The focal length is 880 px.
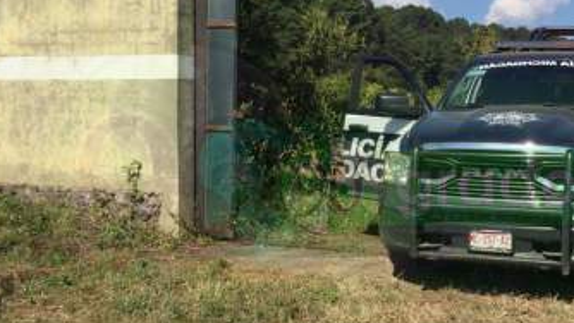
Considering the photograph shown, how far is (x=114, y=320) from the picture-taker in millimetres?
5792

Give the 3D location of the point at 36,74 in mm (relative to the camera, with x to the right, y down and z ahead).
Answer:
(-2435, -851, 9064)

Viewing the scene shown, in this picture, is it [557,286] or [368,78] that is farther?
[368,78]

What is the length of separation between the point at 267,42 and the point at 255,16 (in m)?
0.63

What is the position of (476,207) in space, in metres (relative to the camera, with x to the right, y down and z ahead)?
(1.34, 0.32, 6.11)

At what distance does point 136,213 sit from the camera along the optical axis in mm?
8628

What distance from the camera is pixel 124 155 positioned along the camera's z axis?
28.6 ft

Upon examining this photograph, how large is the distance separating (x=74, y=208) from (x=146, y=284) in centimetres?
238

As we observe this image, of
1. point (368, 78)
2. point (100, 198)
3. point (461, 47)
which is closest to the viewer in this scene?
point (100, 198)

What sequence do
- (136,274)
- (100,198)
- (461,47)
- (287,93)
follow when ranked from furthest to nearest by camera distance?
(461,47), (287,93), (100,198), (136,274)

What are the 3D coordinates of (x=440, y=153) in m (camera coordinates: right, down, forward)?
(1.11, -0.06, 6.26)

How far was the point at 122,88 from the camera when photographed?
28.4 feet

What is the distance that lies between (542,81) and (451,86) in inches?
31.0

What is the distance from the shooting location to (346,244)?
29.0ft

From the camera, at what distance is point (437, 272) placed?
7293 mm

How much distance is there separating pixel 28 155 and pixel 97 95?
39.7 inches

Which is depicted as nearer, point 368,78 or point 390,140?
point 390,140

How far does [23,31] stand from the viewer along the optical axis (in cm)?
911

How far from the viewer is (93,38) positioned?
8.78 m

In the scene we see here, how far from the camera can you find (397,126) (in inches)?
297

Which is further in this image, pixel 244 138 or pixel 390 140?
pixel 244 138

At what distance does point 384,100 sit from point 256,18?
5975mm

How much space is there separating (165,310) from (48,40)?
13.2 feet
